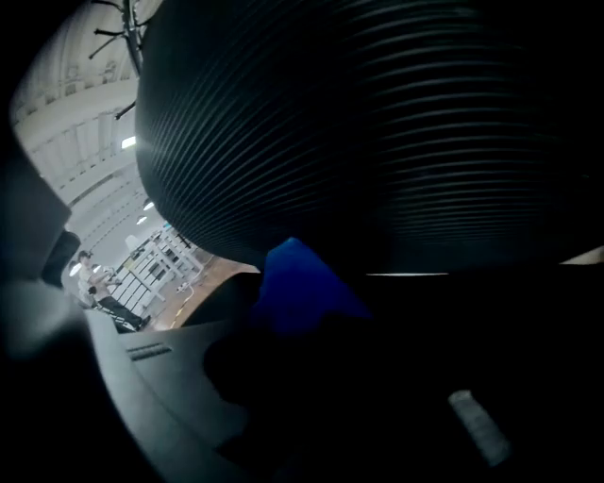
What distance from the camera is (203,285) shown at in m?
1.375
